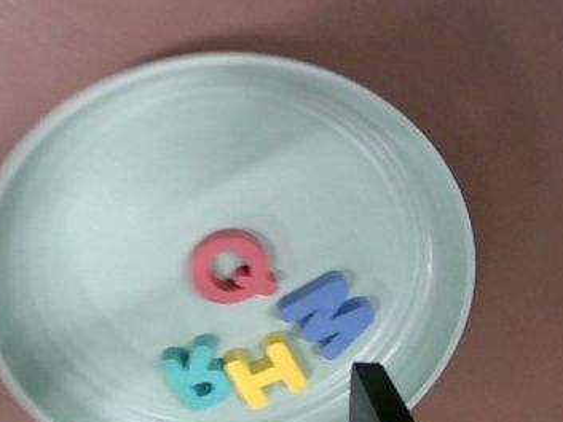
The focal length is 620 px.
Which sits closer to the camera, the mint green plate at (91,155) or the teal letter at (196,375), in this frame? The mint green plate.
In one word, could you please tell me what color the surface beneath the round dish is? Brown
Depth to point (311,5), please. It's roughly 9.1in from the lens.
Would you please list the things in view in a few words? Plate, four toy letters, dark gripper tip
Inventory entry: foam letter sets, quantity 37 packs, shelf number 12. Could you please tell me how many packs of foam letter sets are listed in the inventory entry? The entry lists 37 packs of foam letter sets.
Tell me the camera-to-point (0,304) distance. The depth is 9.8in.
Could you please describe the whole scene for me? A round, pale green plate rests on a brownish surface. Several colorful letter-shaped pieces lie on it, toward the lower part of the view. A dark object, likely part of the gripper, pokes in at the bottom edge.
